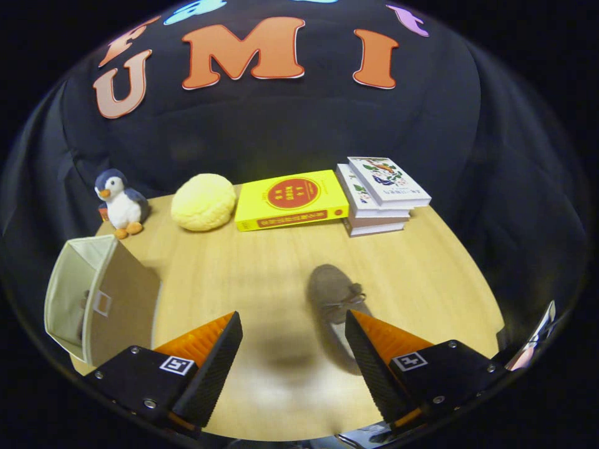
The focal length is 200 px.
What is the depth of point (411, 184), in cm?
47.3
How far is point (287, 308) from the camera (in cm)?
33.7
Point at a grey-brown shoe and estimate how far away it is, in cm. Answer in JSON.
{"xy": [334, 299], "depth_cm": 27.8}
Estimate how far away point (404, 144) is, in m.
0.608
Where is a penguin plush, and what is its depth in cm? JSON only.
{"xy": [120, 202], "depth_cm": 41.6}
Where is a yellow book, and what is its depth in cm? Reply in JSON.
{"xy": [290, 199], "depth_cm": 48.2}
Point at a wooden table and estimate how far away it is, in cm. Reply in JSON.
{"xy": [430, 274], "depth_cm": 37.1}
